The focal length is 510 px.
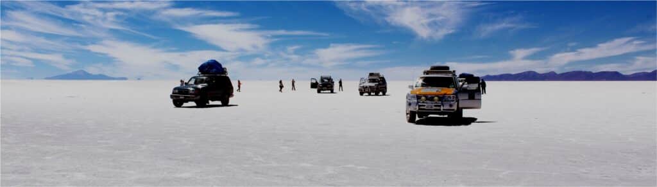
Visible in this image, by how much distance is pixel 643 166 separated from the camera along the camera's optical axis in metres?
7.61

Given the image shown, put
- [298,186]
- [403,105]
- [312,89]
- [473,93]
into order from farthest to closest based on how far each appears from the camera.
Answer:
1. [312,89]
2. [403,105]
3. [473,93]
4. [298,186]

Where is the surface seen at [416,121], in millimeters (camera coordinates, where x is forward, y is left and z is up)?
(16125, -2746, -885)

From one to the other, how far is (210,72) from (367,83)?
1447 cm

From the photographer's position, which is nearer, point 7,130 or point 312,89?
point 7,130

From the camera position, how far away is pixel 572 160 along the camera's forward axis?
26.8ft

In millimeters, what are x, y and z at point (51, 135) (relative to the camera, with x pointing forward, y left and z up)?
(11961, 6454, -970)

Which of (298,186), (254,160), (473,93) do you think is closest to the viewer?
(298,186)

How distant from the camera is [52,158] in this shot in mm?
8305

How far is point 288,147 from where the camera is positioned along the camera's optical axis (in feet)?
32.2

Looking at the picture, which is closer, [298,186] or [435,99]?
[298,186]

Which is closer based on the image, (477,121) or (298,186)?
(298,186)

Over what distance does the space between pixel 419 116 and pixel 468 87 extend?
1.74 m

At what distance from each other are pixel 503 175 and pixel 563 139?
5088 millimetres

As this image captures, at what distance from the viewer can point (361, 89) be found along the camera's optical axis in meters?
44.1

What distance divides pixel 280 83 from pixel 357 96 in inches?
685

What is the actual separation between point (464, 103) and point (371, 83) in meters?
28.6

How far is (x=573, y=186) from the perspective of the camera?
6145mm

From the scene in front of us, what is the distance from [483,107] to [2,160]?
2071 centimetres

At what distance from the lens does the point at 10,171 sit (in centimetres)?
706

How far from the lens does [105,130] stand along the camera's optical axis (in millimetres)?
13273

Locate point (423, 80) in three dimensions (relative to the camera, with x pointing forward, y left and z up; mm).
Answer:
(16438, -3025, 431)

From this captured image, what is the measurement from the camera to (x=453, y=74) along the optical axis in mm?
16828
